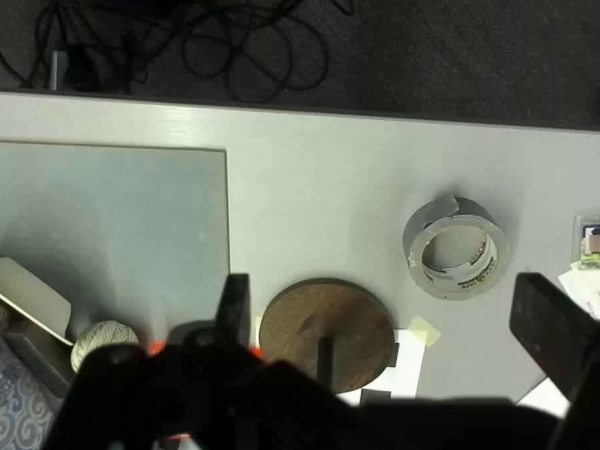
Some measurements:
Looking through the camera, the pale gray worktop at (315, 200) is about 0.55m away.
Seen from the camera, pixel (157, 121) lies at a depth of 0.53m.
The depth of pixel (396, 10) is 1.19m.
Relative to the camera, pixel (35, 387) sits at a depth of 0.66m.
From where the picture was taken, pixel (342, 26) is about 1.21m away.
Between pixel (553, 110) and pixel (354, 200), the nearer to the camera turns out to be pixel (354, 200).
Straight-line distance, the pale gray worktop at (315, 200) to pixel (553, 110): 0.96m.
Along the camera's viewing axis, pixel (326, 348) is 0.58m out.
